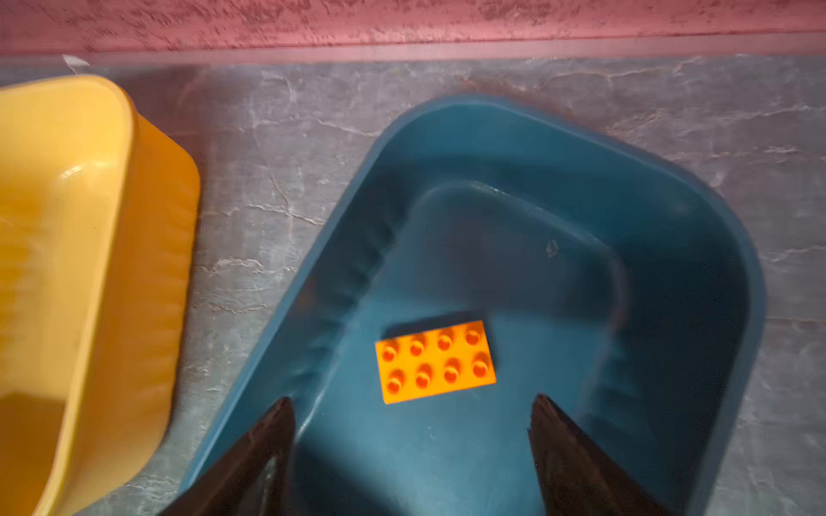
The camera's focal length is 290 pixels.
If only the right half of the picture were kept, would the part of the yellow tub at x=99, y=181 be cropped out?
Answer: Yes.
If you ran np.flipud on the photo, which side would the yellow tub at x=99, y=181 appear on, left or right?
Answer: Left.
